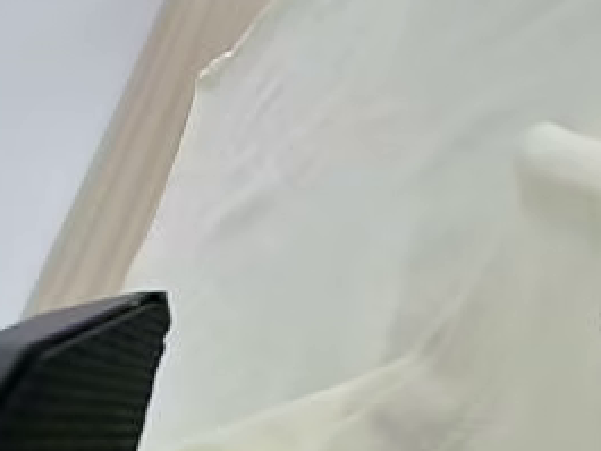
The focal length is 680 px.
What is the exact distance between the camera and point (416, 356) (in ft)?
0.593

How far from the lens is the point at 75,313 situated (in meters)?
0.087

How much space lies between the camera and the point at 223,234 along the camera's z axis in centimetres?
34.4

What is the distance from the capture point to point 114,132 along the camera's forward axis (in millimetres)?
709

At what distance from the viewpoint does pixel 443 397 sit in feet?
0.541
